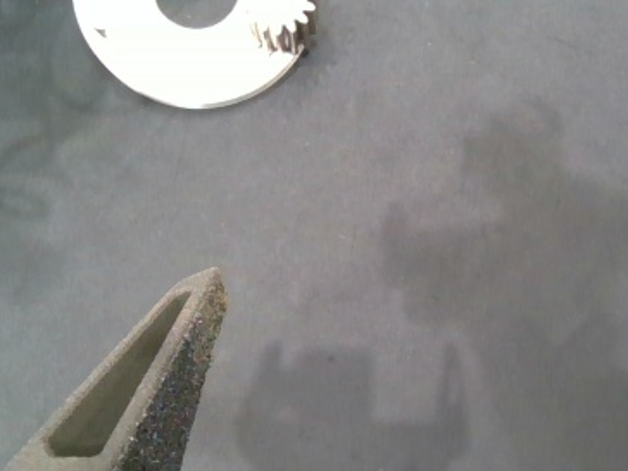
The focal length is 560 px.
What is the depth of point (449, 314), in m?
0.331
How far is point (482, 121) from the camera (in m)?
0.339
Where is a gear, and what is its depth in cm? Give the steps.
Location: (278, 40)
Opposite edges: (251, 27), (314, 27)
Span in pixels = 314 - 251 = 63 px
Real span ≈ 3.5 cm
Depth = focal length × real span / span in pixels = 560 × 3.5 / 63 = 31.1 cm
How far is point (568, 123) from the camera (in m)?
0.343
